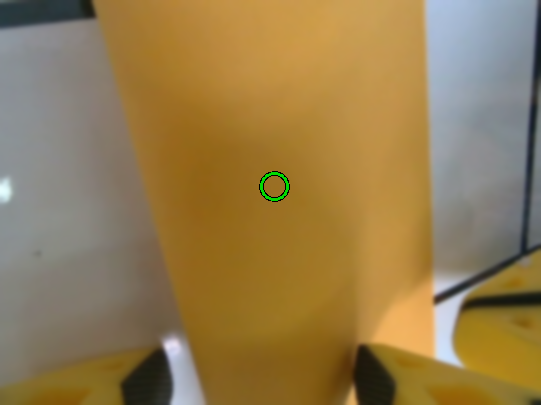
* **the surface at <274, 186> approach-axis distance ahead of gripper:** 1.2 centimeters
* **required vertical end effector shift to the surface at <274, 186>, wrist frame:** 4.2 centimeters up
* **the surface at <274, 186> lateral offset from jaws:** 0.3 centimeters right
